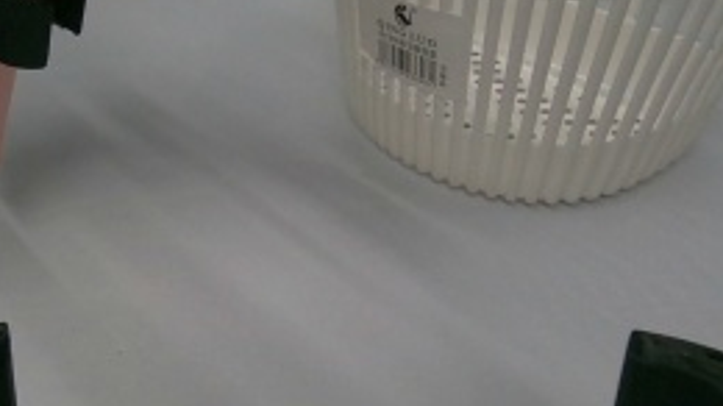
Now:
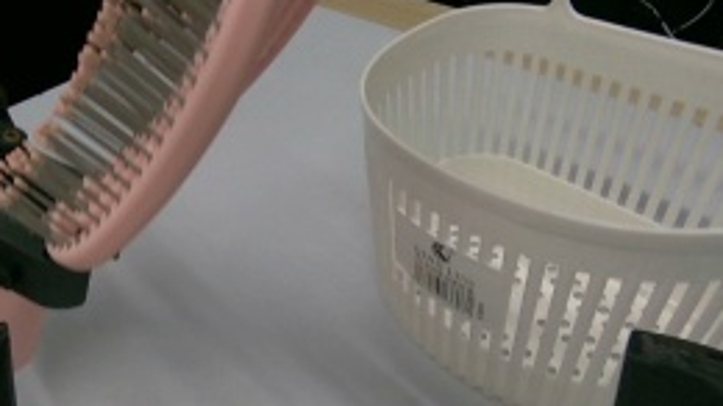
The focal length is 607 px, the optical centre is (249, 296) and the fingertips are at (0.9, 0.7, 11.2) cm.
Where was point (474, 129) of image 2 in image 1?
out of view
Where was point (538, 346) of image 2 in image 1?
[498, 108]
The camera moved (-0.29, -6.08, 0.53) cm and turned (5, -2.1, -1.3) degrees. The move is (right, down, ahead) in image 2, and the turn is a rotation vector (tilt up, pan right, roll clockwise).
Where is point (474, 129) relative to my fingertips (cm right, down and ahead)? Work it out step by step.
Same point in image 1: out of view, so can't triangulate
Depth by eye ≈ 29.0 cm
Right of the camera = (x − centre x) × depth / focal length = (474 − 249) × 29.0 / 607 = 10.7 cm
Down from the camera = (y − centre y) × depth / focal length = (129 − 296) × 29.0 / 607 = -8.0 cm
Offset = (right, down, depth) − fingertips = (10.7, -8.0, 29.0) − (0.9, 0.7, 11.2) = (9.8, -8.7, 17.8) cm
Between the fingers? no
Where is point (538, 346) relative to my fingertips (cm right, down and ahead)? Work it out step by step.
Same point in image 1: (498, 108)
Lens distortion: small
Corrected for the turn = (498, 108) rotated by (-5, 2.1, 1.3) degrees = (522, 168)
Shift in y = 168 − 346 = -178 px
Pixels from centre = 168 − 296 = -128 px
Depth = (focal length × move down − pixels from centre × move ahead) / shift = (607 × (-6.08) − (-128) × 0.53) / (-178) = (-3690.56 − (-67.84)) / (-178) = -3622.72 / (-178) = 20.4 cm
Right of the camera = (x − centre x) × depth / focal length = (538 − 249) × 20.4 / 607 = 9.7 cm
Down from the camera = (y − centre y) × depth / focal length = (346 − 296) × 20.4 / 607 = 1.7 cm
Offset = (right, down, depth) − fingertips = (9.7, 1.7, 20.4) − (0.9, 0.7, 11.2) = (8.8, 1.0, 9.2) cm
Between the fingers? no
